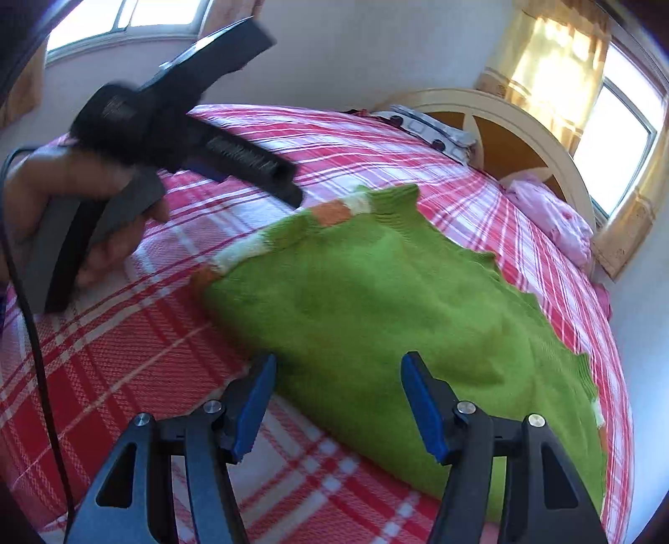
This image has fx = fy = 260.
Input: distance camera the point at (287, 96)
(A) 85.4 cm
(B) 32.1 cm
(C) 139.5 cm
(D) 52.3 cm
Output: C
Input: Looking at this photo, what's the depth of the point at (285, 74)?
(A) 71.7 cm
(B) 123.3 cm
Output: B
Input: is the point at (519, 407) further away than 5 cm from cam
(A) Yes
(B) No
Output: A
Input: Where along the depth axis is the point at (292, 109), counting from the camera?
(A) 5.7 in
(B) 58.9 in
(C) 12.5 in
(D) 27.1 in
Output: D
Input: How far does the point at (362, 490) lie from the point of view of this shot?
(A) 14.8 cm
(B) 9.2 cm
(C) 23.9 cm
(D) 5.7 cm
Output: B
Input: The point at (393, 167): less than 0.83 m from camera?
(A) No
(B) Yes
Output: B
